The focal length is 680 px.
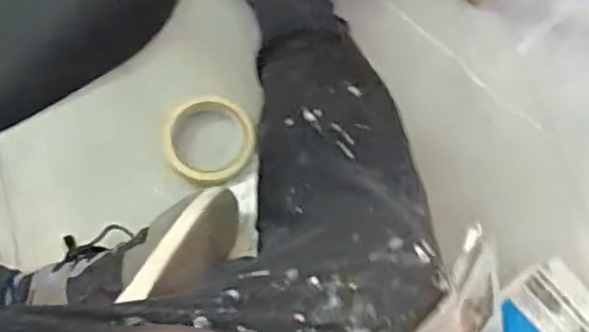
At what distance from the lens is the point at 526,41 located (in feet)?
2.70

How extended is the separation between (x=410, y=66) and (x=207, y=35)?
0.25 metres

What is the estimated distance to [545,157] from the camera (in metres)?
0.88

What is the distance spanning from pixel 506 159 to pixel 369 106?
0.33m

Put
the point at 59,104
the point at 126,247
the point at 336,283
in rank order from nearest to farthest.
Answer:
1. the point at 336,283
2. the point at 126,247
3. the point at 59,104

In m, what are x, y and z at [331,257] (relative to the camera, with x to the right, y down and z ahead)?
(0.027, 0.068, 0.520)

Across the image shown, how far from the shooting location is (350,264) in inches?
20.03

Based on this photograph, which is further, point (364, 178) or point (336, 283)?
point (364, 178)

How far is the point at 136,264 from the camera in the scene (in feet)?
1.98

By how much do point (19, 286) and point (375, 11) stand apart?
19.47 inches

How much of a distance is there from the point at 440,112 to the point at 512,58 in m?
0.10

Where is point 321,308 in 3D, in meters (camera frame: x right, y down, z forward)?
(0.018, 0.100, 0.486)

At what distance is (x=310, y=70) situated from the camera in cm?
65.7

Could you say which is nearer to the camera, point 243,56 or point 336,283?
point 336,283

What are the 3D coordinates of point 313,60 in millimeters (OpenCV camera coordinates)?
(17, -102, 661)

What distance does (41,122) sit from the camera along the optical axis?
0.71 meters

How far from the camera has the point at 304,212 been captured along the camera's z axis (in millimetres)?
582

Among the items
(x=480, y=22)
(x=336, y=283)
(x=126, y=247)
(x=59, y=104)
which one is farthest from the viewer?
(x=480, y=22)

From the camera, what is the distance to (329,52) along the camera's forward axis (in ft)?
2.16

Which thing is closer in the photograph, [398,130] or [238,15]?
[398,130]

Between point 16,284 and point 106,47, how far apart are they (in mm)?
277

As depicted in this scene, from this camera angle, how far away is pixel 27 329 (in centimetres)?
49.7

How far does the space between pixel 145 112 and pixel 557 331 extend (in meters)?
0.47
